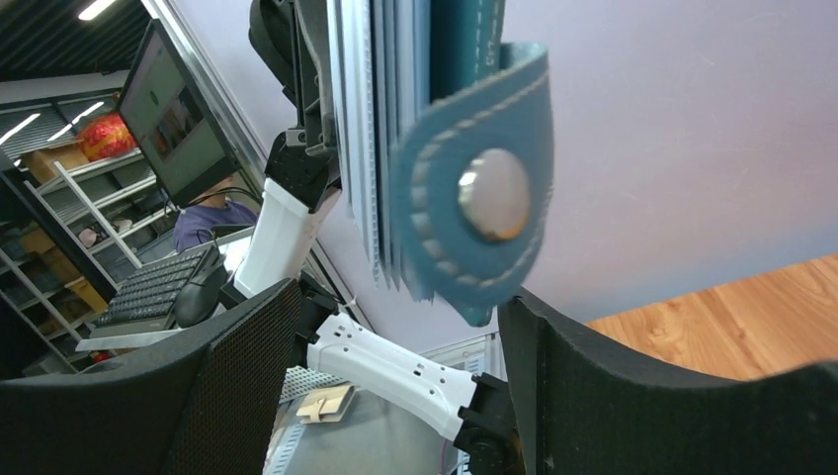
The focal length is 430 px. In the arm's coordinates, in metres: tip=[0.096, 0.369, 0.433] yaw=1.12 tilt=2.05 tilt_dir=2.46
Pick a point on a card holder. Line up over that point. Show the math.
Card holder: at (466, 267)
Where the gripper would land: below the image
Offset right in the image ≈ 0.028 m
Offset up in the image ≈ -0.046 m, ignoring height (the point only appears above the landing spot because of the viewpoint)
Image right, in the arm's axes = (cos(yaw), sin(yaw)) = (cos(1.12), sin(1.12)) = (0.436, 0.900)
Image up, in the arm's axes = (-sin(yaw), cos(yaw)) = (-0.900, 0.436)
Move = offset right × image right + offset up × image up = 0.028 × (0.436, 0.900) + (-0.046) × (-0.900, 0.436) = (0.054, 0.005) m
Goal = tip + move = (0.096, 0.369) + (0.054, 0.005) = (0.150, 0.374) m
Length of the move = √(0.054² + 0.005²) = 0.054 m
Lined up already (within 0.02 m)? 0.054 ≥ 0.02, so no
